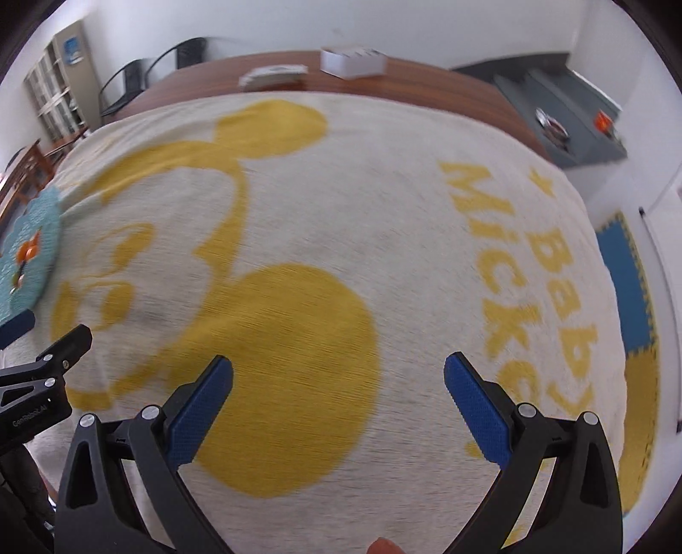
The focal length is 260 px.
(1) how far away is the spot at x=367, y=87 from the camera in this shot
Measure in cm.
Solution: 34.9 cm
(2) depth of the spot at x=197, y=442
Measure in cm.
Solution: 6.8 cm
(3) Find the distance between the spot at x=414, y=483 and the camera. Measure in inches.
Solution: 4.5 in
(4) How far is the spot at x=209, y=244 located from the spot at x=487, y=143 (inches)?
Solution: 13.6 in
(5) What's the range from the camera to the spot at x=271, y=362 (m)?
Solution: 0.148 m
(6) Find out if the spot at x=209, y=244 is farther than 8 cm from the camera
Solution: yes
